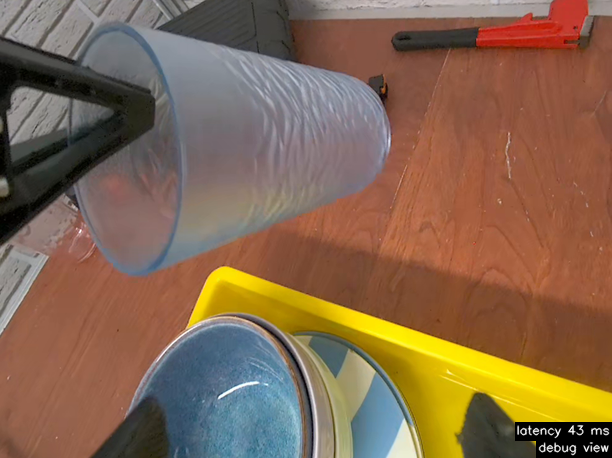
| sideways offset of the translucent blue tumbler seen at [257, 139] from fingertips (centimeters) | left 2 |
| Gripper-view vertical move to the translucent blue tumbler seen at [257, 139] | up |
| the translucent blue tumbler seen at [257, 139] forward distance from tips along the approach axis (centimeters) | 8 |
